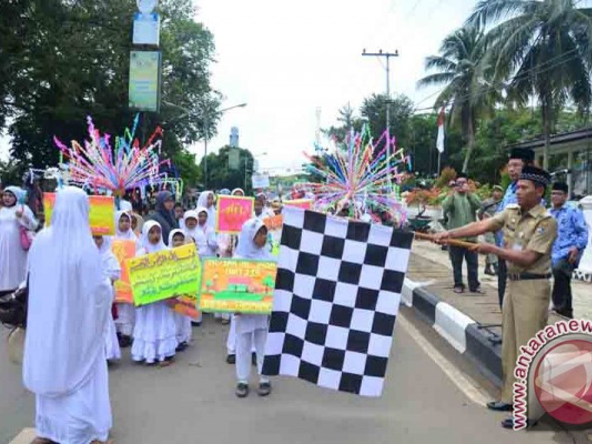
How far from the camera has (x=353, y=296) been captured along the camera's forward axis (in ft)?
13.5

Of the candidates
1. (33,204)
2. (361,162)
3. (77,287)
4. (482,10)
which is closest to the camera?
(77,287)

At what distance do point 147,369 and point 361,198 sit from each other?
2.71 meters

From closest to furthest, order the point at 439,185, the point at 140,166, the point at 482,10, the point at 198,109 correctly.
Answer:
1. the point at 140,166
2. the point at 482,10
3. the point at 439,185
4. the point at 198,109

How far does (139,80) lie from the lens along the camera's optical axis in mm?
21966

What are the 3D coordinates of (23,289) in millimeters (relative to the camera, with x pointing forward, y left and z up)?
(3798, 1799, -446)

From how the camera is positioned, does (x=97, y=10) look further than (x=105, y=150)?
Yes

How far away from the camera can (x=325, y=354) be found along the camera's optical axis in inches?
163

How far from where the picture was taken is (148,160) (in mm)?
7890

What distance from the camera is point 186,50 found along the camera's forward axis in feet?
137

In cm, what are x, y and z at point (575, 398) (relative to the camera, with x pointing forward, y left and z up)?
(403, -200, -126)

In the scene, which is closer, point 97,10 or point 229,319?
point 229,319

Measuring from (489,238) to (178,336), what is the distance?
21.9ft

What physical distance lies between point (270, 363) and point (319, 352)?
1.23 feet

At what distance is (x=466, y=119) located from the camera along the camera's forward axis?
108 feet

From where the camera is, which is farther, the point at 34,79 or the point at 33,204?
the point at 34,79

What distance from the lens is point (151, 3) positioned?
2301cm

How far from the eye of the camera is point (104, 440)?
12.4ft

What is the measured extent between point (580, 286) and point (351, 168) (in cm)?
683

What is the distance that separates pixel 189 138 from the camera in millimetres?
41337

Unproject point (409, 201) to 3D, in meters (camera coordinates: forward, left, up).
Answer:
(20.62, -4.14, 0.74)

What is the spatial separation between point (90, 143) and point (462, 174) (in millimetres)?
5853

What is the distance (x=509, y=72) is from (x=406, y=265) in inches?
818
